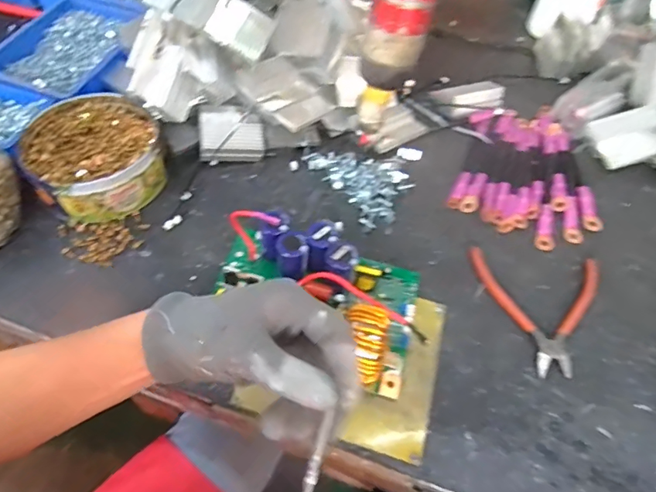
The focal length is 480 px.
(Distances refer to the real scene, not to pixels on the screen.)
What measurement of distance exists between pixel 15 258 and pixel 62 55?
319 millimetres

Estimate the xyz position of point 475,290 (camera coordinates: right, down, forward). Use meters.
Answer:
(0.152, 0.046, 0.503)

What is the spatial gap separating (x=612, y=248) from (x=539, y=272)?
9.7 cm

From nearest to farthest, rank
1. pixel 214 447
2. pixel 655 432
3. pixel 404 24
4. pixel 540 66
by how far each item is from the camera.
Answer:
pixel 404 24
pixel 655 432
pixel 214 447
pixel 540 66

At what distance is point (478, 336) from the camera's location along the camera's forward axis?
0.470 meters

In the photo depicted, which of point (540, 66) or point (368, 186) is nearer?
point (368, 186)

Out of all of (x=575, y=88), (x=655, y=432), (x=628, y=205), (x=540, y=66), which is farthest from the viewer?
(x=540, y=66)

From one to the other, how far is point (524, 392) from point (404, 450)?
0.410 ft

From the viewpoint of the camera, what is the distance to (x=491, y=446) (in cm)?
41.3

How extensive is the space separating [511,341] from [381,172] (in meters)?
0.240

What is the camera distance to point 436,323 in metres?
0.475

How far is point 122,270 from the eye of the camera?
49.0 centimetres

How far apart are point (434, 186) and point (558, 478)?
0.324 metres

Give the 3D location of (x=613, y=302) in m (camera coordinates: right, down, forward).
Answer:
(0.290, 0.057, 0.502)

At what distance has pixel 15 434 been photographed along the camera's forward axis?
0.312 m

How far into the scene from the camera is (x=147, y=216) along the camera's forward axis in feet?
1.739

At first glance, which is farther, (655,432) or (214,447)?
(214,447)

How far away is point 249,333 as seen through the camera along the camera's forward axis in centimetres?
26.7

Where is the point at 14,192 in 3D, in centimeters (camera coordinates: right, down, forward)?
(-34.2, -5.9, 50.1)

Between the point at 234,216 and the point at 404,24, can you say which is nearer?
the point at 404,24

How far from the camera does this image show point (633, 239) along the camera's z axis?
556mm

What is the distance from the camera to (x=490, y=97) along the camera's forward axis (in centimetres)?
64.4

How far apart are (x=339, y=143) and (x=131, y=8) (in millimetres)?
383
